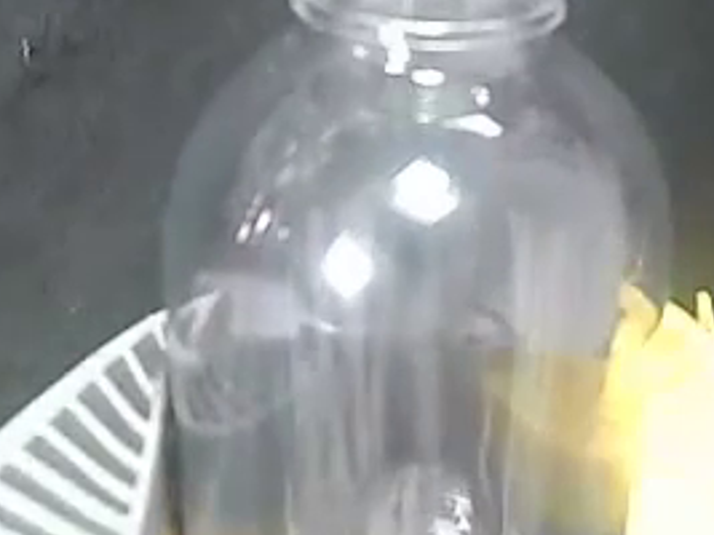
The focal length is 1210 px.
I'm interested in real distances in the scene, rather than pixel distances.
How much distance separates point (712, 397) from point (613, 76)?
0.277 feet

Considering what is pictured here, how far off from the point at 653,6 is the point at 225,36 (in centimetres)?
6.7

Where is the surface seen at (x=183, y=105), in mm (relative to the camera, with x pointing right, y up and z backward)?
(-28, 26, -192)

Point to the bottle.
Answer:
(421, 76)

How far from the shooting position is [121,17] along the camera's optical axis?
0.191 meters

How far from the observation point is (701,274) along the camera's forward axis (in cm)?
18.9

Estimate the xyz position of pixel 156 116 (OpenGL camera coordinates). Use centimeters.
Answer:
(-3.2, 2.4, -19.3)

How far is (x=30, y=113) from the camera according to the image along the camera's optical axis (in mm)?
194

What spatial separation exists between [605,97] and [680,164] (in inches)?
0.63

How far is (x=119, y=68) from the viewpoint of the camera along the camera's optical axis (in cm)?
19.2

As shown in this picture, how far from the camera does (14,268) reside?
0.197 m

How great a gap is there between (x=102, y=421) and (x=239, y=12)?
0.304ft

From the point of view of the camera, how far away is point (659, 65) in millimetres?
186

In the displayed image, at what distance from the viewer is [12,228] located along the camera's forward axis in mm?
196

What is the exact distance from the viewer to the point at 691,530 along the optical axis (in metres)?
0.098
